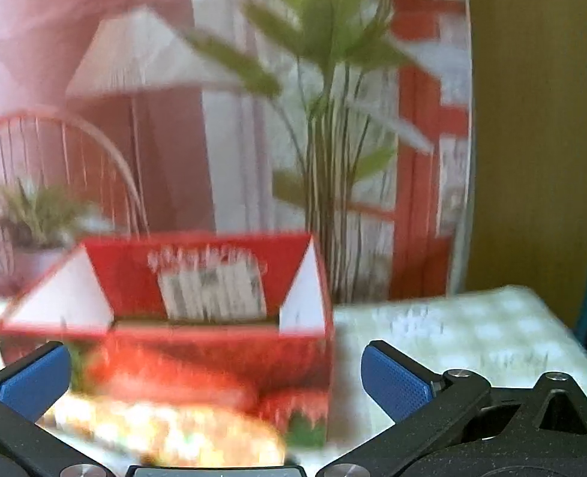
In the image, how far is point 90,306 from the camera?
0.53 metres

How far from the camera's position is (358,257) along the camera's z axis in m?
0.71

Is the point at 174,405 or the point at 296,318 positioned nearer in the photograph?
the point at 174,405

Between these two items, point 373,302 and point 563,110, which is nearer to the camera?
point 563,110

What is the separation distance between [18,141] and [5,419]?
75.9 cm

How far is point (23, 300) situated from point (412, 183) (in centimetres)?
53.5

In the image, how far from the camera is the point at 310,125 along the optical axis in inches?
25.18

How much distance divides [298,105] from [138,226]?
318mm

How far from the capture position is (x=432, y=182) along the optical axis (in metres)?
0.64

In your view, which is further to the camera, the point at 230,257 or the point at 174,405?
the point at 230,257

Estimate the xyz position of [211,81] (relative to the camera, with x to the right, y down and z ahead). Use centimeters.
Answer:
(-11.3, -22.7, 61.3)

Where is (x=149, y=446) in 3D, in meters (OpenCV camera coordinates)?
(-0.085, 0.131, 0.249)

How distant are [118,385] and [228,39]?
1.569 feet

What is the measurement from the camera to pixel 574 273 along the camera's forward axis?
667mm

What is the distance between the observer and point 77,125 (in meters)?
0.64

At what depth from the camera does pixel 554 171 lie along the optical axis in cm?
61.7

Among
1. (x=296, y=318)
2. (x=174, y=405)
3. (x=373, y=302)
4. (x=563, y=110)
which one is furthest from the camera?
(x=373, y=302)

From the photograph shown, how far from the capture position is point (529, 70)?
0.57 m

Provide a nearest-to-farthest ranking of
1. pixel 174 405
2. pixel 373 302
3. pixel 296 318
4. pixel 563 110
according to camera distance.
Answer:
1. pixel 174 405
2. pixel 296 318
3. pixel 563 110
4. pixel 373 302

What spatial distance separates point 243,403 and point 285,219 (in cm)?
38.5

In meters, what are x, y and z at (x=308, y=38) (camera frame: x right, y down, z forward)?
(0.028, -0.279, 0.588)

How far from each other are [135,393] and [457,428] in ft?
1.12

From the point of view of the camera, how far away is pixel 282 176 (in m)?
0.68
